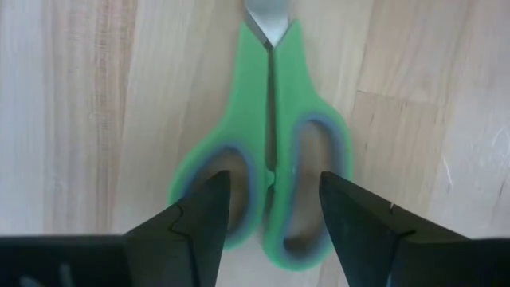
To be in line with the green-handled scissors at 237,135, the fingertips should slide 1.7 centimeters left.
